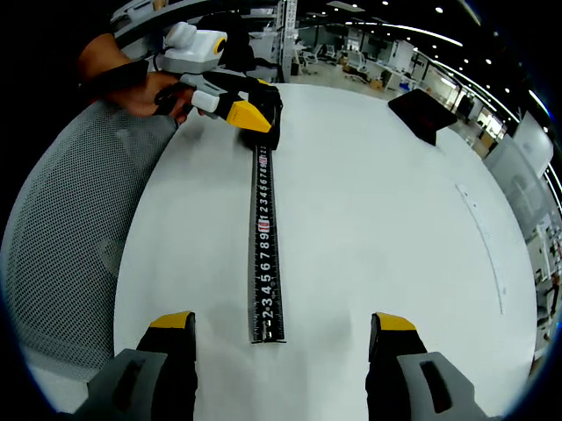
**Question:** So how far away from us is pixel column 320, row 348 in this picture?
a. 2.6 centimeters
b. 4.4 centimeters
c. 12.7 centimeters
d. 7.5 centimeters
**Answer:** c. 12.7 centimeters

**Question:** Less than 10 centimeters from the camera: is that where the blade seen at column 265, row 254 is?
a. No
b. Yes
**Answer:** a. No

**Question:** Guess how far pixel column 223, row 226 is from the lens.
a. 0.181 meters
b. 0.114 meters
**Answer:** a. 0.181 meters

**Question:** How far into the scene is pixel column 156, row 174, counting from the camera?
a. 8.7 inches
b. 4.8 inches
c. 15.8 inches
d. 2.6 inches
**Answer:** a. 8.7 inches

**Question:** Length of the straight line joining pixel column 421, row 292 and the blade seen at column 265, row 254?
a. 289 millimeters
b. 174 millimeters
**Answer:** b. 174 millimeters

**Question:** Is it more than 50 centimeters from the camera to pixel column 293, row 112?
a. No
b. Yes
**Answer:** a. No

